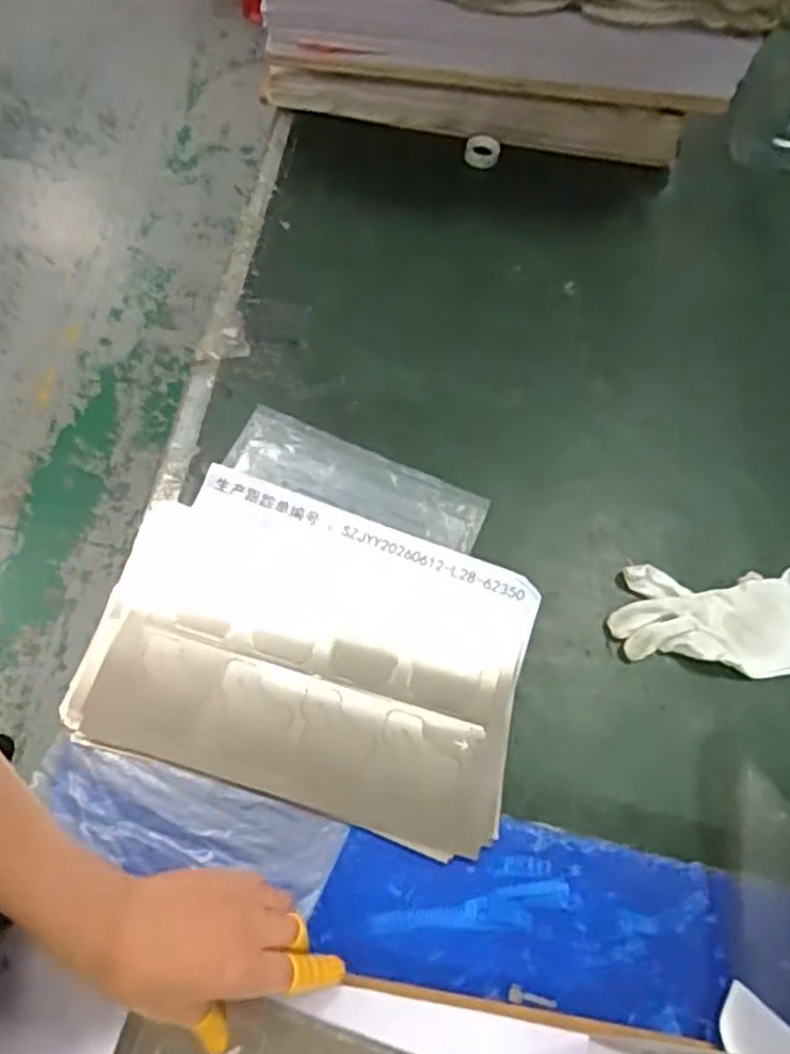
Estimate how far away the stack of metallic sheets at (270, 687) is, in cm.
59.0
